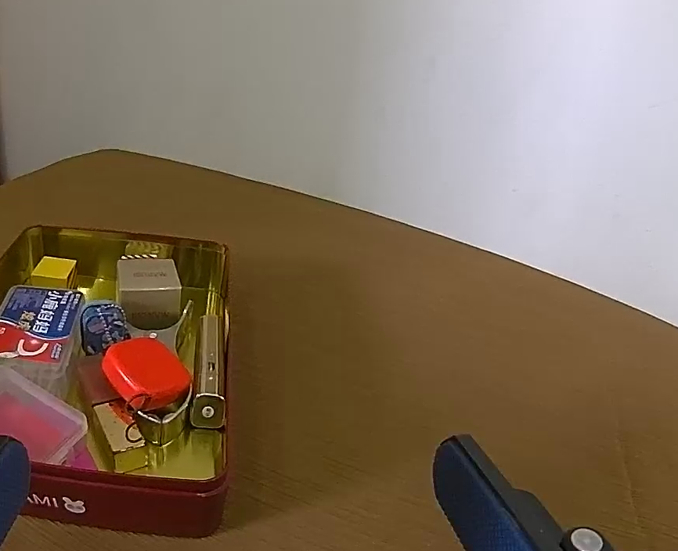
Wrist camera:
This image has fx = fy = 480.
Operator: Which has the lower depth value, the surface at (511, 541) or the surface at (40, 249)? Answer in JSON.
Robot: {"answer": "surface at (511, 541)"}
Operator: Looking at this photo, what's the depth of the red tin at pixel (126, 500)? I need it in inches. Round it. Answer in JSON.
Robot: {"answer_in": 8}
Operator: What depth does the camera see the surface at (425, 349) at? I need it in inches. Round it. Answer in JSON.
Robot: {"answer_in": 17}
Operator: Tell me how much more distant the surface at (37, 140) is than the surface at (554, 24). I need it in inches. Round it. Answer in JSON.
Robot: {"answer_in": 11}
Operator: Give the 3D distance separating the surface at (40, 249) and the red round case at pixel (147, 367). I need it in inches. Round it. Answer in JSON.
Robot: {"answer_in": 8}
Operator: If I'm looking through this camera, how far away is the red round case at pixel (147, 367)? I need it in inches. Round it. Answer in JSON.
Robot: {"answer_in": 11}
